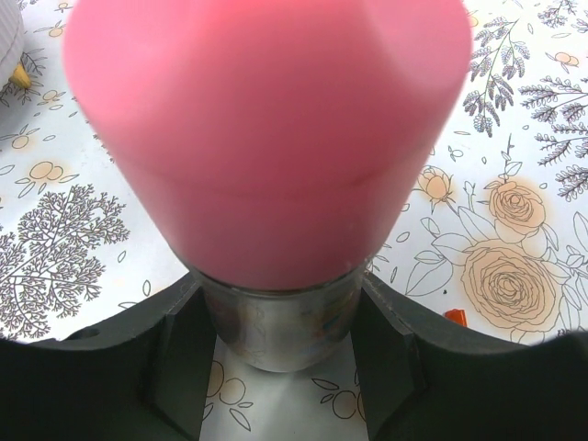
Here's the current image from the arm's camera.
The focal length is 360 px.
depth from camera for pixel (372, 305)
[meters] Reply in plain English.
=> The estimated depth of pixel (372, 305) from the camera is 0.102 m.
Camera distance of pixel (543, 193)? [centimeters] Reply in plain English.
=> The z-distance from the camera to pixel (543, 193) is 17.3 cm.
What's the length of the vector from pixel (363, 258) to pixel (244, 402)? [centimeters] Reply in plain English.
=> The segment joining pixel (363, 258) and pixel (244, 402) has a length of 8.6 cm.
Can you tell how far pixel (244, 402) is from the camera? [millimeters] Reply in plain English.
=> Pixel (244, 402) appears at a camera distance of 131 mm.
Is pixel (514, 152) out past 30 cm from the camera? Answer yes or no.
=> no
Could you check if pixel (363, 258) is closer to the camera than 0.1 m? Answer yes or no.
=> yes
